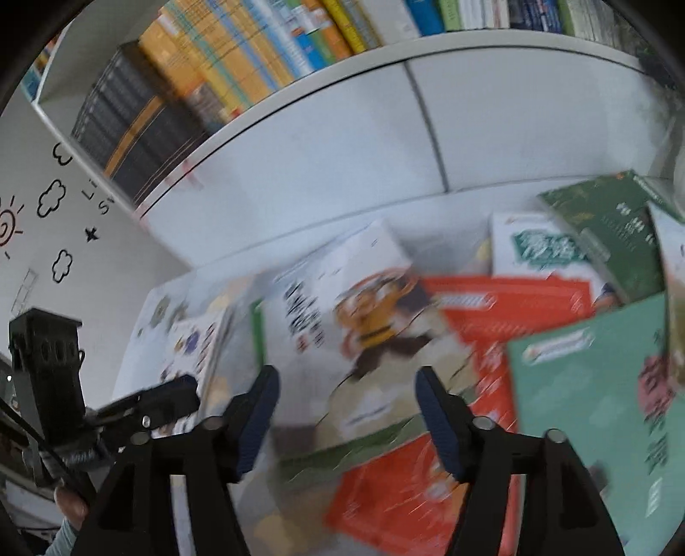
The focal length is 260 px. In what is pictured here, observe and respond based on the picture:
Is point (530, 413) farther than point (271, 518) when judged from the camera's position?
No

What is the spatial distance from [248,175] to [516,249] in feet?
1.01

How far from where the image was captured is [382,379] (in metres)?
0.19

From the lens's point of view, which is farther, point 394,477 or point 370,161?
point 370,161

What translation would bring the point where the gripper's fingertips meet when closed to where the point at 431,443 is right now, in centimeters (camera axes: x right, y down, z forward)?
(5.7, 6.0, 2.5)

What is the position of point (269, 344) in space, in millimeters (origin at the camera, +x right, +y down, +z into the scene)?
(-83, 48, 278)

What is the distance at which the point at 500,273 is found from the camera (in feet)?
0.65

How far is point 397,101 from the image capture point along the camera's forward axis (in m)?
0.19

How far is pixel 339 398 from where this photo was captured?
204 millimetres

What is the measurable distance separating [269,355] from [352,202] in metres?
0.20

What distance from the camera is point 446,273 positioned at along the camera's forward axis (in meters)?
0.23

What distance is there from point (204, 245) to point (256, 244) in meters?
0.11

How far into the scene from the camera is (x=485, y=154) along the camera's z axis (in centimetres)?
22.3

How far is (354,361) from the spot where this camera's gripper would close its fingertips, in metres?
0.09

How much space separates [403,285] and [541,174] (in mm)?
224

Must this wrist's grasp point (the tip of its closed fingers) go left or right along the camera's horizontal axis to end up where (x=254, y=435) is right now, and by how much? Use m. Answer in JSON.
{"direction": "left", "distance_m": 0.033}

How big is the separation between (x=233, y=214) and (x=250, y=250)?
0.08 m

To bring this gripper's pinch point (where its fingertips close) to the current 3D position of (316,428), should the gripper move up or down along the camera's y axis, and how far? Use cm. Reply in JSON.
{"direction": "down", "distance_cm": 6.6}

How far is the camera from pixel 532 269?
0.18 meters

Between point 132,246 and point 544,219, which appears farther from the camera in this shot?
point 132,246

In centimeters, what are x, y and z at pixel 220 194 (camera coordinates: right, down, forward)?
(-16.9, -14.5, 30.8)

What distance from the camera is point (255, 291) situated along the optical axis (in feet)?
1.14

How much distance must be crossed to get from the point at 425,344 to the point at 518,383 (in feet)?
0.25

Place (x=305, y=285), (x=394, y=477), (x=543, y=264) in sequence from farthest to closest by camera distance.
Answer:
(x=305, y=285)
(x=543, y=264)
(x=394, y=477)

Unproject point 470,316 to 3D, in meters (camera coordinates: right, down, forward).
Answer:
(0.097, 0.012, 0.189)

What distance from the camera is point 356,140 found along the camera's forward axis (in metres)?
0.24

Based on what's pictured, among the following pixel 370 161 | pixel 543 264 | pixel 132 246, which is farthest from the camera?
pixel 132 246
